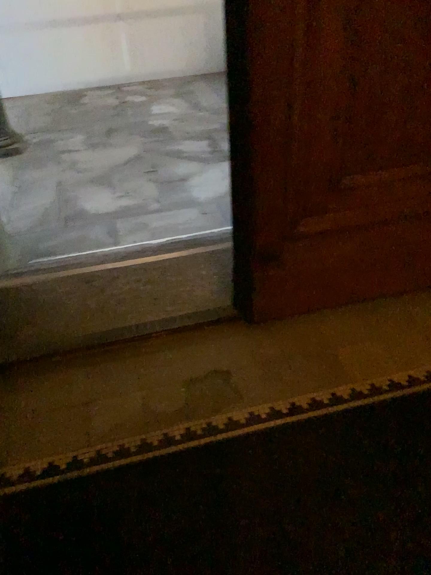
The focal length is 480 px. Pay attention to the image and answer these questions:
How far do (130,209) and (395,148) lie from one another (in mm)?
3366

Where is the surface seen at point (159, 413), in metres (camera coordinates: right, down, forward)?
(-0.20, 0.49, 1.77)

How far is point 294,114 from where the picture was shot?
1621 mm

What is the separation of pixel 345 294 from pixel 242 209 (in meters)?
0.66

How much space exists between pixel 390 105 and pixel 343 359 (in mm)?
980

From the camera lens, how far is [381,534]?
4.47 ft

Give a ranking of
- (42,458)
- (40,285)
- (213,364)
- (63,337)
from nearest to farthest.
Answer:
(42,458), (213,364), (63,337), (40,285)

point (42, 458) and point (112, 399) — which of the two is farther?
point (112, 399)

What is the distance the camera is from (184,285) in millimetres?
2363

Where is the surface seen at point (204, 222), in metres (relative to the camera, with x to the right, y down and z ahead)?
(-0.09, -0.54, 4.38)

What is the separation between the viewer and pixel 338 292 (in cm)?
212

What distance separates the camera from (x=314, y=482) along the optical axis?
4.96 feet

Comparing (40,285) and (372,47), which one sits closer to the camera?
(372,47)

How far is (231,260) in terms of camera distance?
2246mm

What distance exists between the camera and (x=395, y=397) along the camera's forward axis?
176cm

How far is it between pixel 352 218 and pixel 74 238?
9.87 feet

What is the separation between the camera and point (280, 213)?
1.83m

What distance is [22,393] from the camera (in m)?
1.88

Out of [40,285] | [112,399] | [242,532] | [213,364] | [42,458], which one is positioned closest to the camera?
[242,532]

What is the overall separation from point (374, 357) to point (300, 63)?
1153mm

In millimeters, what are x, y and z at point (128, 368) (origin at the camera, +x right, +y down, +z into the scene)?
(-357, 359, 1960)

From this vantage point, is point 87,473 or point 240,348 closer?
point 87,473

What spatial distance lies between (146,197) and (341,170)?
3.45 m
